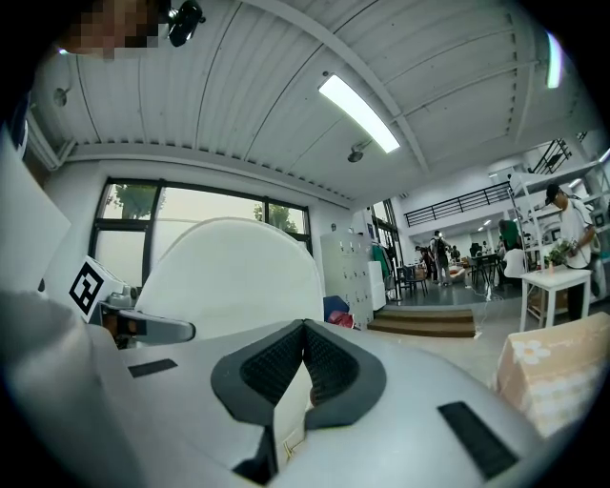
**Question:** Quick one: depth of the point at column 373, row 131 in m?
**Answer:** 1.18

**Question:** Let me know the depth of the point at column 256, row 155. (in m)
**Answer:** 1.80

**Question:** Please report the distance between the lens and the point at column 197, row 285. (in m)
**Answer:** 0.18

